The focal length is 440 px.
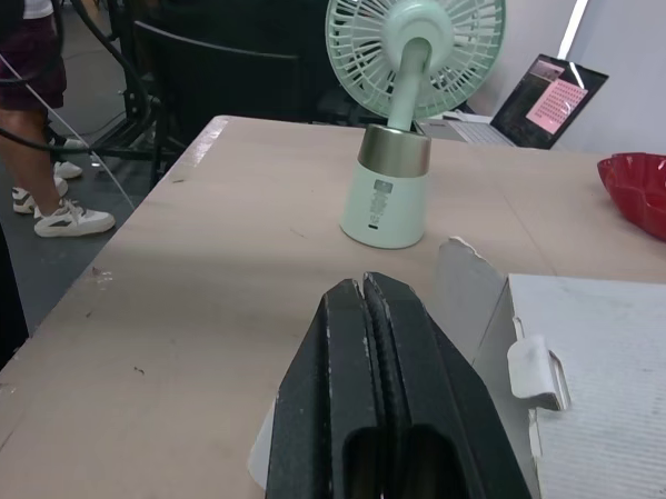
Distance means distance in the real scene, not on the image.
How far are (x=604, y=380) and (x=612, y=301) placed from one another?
0.056 m

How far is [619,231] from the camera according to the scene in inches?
18.75

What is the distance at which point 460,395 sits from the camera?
0.214ft

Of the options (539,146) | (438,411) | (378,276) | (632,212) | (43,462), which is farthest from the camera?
(539,146)

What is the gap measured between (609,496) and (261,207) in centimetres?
35.0

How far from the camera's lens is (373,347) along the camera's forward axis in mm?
71

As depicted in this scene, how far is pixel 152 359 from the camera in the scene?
10.02 inches

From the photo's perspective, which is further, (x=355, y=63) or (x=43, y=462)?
(x=355, y=63)

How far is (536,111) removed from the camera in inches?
40.33

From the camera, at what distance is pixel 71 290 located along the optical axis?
0.972ft

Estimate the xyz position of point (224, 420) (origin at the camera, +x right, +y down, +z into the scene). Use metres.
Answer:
(-0.058, 0.091, 0.227)

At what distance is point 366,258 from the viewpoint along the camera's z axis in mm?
370

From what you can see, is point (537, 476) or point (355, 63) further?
point (355, 63)

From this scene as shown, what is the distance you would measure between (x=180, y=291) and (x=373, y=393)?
0.887ft

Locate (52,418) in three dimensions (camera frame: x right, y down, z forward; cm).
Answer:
(-14.3, 8.6, 21.7)

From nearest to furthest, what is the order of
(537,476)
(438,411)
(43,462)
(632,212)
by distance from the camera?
(438,411), (537,476), (43,462), (632,212)

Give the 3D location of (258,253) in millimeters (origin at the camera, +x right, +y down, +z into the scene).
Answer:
(-61, 4, 357)

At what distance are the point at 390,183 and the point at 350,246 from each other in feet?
0.210

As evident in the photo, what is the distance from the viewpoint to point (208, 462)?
0.207 m

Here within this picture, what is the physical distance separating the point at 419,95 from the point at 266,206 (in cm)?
17.4

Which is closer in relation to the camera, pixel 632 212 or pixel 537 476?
pixel 537 476

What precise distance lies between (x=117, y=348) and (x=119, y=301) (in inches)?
1.75

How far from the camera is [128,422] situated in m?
0.220
